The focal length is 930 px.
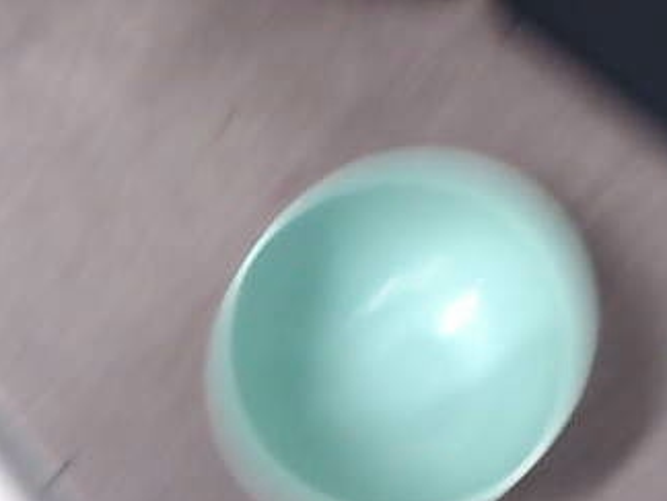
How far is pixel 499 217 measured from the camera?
32.2cm

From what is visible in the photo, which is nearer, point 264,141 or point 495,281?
point 495,281

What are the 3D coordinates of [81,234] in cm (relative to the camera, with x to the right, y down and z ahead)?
(-11.1, -0.7, 40.9)

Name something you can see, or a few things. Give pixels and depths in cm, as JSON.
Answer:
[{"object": "teal bowl", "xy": [404, 339], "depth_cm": 35.0}]

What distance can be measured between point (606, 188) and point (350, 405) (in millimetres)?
126

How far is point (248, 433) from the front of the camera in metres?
0.311

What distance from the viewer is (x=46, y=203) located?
42.0 cm

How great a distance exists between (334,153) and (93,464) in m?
0.161

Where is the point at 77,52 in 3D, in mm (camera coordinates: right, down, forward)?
(-122, -94, 449)

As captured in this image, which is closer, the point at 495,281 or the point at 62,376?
the point at 495,281

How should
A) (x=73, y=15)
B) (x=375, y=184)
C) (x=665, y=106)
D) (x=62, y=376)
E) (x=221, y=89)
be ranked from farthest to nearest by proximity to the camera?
1. (x=73, y=15)
2. (x=221, y=89)
3. (x=62, y=376)
4. (x=665, y=106)
5. (x=375, y=184)

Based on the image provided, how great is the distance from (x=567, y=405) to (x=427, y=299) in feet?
0.267

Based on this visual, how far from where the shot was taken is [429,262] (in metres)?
0.350

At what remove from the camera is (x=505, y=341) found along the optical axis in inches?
13.27

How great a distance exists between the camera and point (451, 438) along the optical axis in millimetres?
329

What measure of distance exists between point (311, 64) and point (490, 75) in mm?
78

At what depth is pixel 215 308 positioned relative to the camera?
0.379 metres

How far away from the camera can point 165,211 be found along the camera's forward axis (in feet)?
1.321
